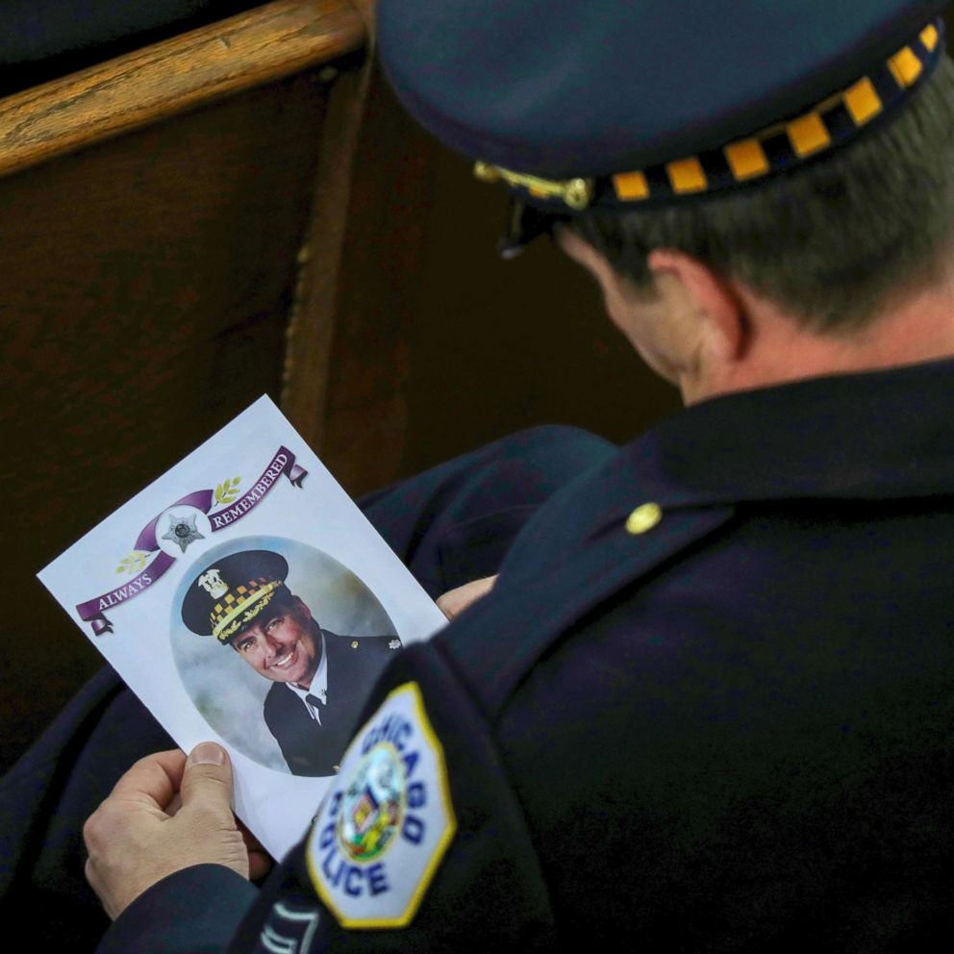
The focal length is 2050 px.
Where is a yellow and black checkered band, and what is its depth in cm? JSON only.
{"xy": [747, 149], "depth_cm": 83.5}
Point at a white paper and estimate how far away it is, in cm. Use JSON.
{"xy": [200, 536], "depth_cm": 112.7}
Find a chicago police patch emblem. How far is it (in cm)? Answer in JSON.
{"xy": [384, 819], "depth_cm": 86.4}
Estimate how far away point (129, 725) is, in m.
1.176
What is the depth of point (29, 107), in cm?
106.9
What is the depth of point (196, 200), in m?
1.162
